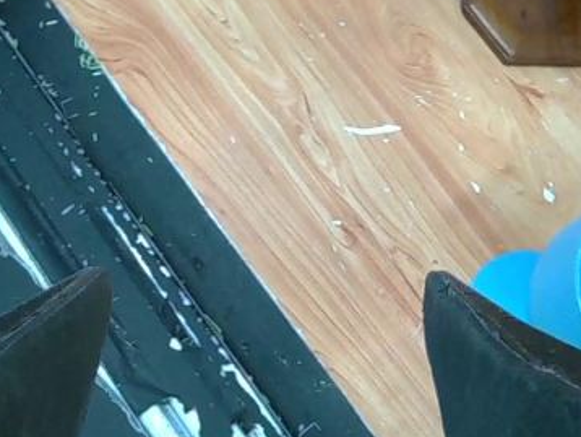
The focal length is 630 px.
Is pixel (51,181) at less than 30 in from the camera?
Yes

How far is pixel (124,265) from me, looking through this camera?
376 mm

